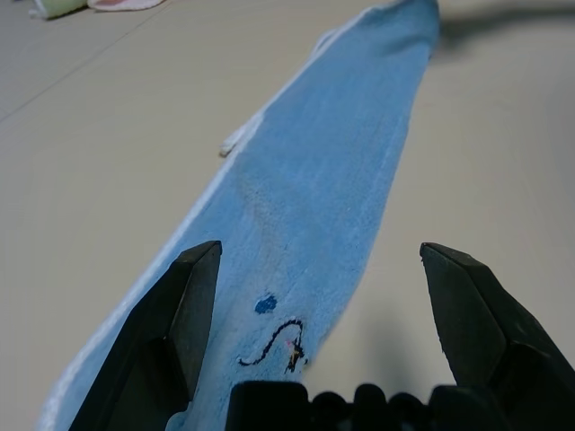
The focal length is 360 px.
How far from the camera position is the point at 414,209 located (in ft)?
0.689

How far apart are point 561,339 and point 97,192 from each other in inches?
11.41

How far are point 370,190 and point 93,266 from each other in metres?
0.175

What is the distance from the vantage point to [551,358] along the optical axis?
0.219ft

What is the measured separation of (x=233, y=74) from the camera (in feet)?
1.195

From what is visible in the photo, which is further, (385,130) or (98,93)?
(98,93)

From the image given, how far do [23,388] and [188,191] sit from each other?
0.139 metres

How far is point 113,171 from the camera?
0.274 m

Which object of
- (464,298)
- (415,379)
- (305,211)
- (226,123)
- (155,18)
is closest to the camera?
(464,298)

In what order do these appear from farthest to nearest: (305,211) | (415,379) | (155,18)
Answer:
(155,18) > (305,211) > (415,379)

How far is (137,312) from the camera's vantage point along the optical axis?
3.22 inches

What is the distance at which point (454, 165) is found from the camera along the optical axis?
0.231 m

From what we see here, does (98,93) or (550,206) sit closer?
(550,206)

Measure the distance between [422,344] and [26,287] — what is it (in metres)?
0.222

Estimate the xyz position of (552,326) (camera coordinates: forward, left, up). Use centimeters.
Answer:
(15.4, -11.6, -4.6)

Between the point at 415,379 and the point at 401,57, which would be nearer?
the point at 415,379

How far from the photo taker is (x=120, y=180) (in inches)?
10.44

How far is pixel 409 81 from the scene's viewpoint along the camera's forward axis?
304mm

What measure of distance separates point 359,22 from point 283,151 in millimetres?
228

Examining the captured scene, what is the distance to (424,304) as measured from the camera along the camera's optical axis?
0.169 m

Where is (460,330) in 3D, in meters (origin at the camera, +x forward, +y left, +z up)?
(0.092, -0.045, -0.029)

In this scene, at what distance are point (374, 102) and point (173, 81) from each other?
21.6 cm

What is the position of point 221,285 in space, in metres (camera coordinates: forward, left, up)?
(0.185, 0.035, -0.034)
